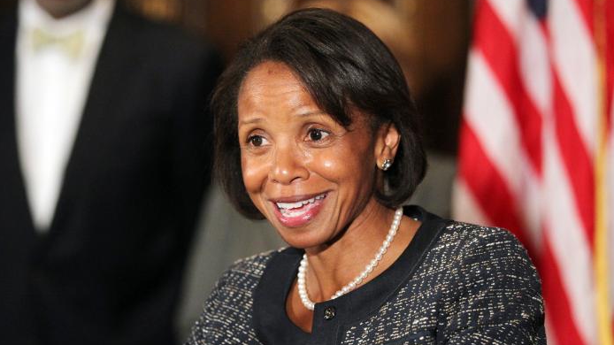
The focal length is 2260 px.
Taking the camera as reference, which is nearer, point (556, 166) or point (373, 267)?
point (373, 267)

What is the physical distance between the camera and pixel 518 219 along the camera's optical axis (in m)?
6.40

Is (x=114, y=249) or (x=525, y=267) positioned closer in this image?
(x=525, y=267)

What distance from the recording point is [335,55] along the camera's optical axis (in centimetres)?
370

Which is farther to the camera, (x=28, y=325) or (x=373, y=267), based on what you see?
(x=28, y=325)

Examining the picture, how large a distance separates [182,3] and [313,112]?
5.92 m

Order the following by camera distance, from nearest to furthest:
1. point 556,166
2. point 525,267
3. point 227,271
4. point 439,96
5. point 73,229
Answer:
point 525,267
point 227,271
point 556,166
point 73,229
point 439,96

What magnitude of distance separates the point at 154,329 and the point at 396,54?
118cm

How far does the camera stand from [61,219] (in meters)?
7.21

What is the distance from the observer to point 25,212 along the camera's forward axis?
7.20 meters

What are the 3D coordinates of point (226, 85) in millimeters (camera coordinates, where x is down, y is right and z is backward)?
(-160, -147, -4159)

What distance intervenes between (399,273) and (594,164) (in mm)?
2206

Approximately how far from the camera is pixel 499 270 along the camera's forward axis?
12.2ft

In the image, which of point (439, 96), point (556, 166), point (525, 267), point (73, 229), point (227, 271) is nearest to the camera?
point (525, 267)

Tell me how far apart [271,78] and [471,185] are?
2.64m

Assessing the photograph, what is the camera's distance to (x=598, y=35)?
20.1 ft

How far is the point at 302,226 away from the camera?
390 centimetres

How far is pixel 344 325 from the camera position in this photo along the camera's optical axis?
386 cm

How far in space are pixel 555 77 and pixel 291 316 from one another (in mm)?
2165

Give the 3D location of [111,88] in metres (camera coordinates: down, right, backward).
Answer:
(-0.28, -0.64, -7.43)

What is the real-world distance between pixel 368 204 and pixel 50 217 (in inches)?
130

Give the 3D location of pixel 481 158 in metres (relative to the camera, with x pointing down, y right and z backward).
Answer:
(-0.04, 0.49, -6.39)

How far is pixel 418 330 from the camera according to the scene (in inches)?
145
